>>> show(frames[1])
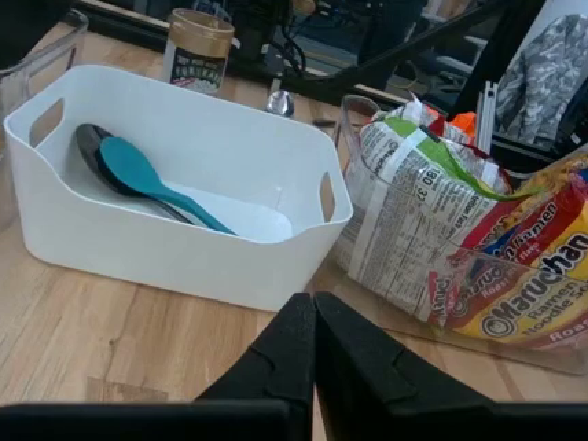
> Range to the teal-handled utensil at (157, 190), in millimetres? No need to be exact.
Approx. 340 millimeters
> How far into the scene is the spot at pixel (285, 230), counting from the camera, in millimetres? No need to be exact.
Approx. 386 millimeters
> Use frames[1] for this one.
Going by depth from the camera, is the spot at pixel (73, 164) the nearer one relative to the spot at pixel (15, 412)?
No
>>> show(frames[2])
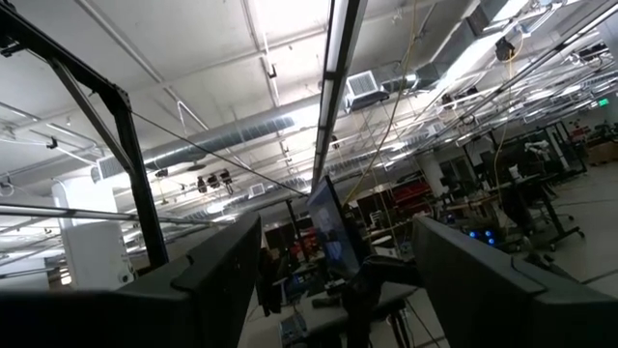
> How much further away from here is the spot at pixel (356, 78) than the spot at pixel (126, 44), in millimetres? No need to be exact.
Approx. 1220 millimeters
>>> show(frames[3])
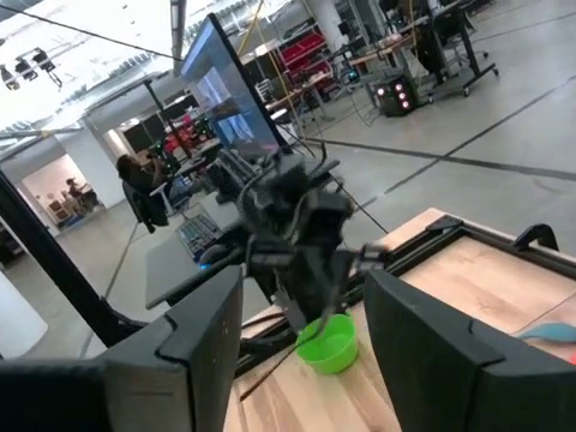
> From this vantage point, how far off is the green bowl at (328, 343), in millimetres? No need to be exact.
Approx. 755 millimeters
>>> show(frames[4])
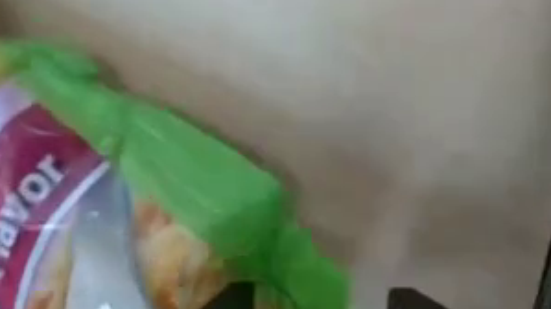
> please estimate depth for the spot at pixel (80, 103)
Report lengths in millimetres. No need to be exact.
Approx. 102 millimeters
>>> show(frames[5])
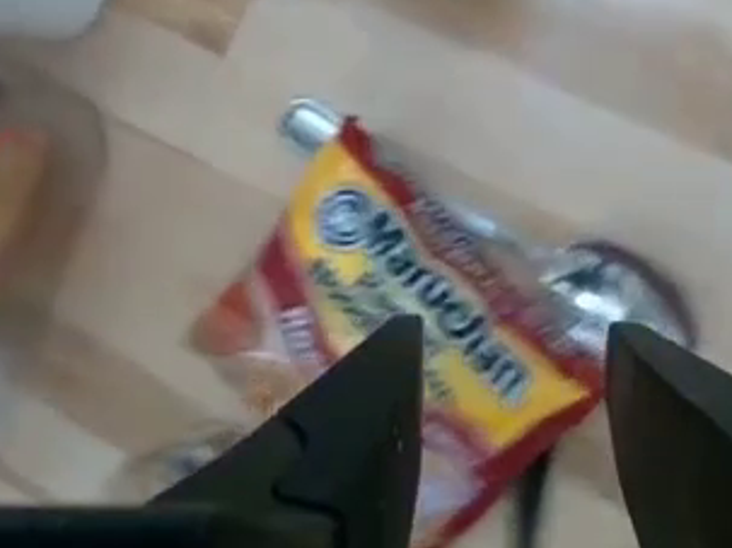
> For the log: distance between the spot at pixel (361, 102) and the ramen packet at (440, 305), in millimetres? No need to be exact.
Approx. 96 millimeters
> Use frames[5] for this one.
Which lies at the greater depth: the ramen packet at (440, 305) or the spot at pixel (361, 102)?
The spot at pixel (361, 102)
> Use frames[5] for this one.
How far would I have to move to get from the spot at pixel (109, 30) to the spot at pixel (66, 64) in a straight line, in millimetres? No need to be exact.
Approx. 27 millimeters
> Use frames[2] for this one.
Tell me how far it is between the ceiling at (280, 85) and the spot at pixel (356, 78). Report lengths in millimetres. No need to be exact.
Approx. 894 millimeters
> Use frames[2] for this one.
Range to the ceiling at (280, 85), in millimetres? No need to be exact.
Approx. 3652 millimeters
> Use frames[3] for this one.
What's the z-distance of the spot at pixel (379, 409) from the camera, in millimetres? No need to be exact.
Approx. 592 millimeters
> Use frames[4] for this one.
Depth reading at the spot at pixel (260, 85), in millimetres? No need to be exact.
Approx. 108 millimeters
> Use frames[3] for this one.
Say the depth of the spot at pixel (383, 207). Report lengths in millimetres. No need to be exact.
Approx. 3330 millimeters
